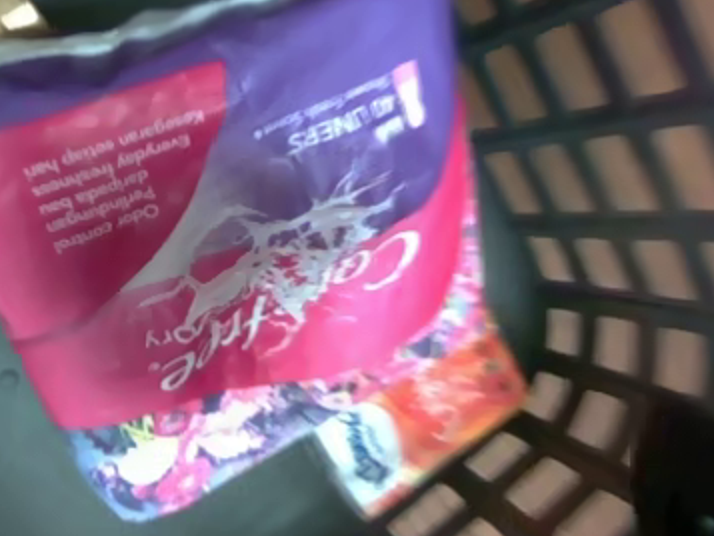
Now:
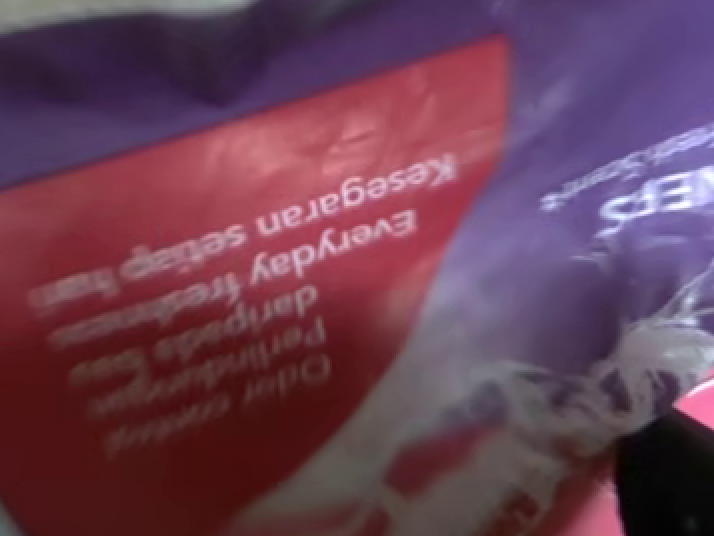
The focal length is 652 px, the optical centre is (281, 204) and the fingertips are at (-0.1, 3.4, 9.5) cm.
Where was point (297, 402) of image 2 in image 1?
[143, 227]
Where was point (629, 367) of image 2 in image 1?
[316, 220]
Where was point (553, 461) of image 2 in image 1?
[277, 268]
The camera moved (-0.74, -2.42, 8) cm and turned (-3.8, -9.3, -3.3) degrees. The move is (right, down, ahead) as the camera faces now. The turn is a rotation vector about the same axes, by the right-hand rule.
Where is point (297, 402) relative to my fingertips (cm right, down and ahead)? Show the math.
In image 1: (143, 227)
Lens distortion: small
With the camera's turn undone = (143, 227) rotated by (3.8, 9.3, 3.3) degrees = (251, 179)
Disparity in y = 179 − 402 = -223 px
Pixels from centre = 179 − 204 = -25 px
Depth = (focal length × move down − pixels from centre × move ahead) ÷ disparity = (652 × (-2.42) − (-25) × 8) ÷ (-223) = (-1577.84 − (-200)) ÷ (-223) = -1377.84 ÷ (-223) = 6.2 cm
Right of the camera = (x − centre x) × depth ÷ focal length = (297 − 281) × 6.2 ÷ 652 = 0.2 cm
Down from the camera = (y − centre y) × depth ÷ focal length = (402 − 204) × 6.2 ÷ 652 = 1.9 cm
Offset = (right, down, depth) − fingertips = (0.2, 1.9, 6.2) − (-0.1, 3.4, 9.5) = (0.3, -1.5, -3.3) cm
Between the fingers? no
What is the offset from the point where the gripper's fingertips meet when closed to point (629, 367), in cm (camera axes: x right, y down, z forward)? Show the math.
In image 1: (316, 220)
Lens distortion: small
With the camera's turn undone = (316, 220) rotated by (3.8, 9.3, 3.3) degrees = (424, 182)
Disparity in x = 424 − 629 = -205 px
Pixels from centre = 424 − 281 = 143 px
Depth = (focal length × move right − pixels from centre × move ahead) ÷ disparity = (652 × (-0.74) − 143 × 8) ÷ (-205) = (-482.48 − 1144) ÷ (-205) = -1626.48 ÷ (-205) = 7.9 cm
Right of the camera = (x − centre x) × depth ÷ focal length = (629 − 281) × 7.9 ÷ 652 = 4.2 cm
Down from the camera = (y − centre y) × depth ÷ focal length = (367 − 204) × 7.9 ÷ 652 = 2.0 cm
Offset = (right, down, depth) − fingertips = (4.2, 2.0, 7.9) − (-0.1, 3.4, 9.5) = (4.3, -1.4, -1.6) cm
Between the fingers? no
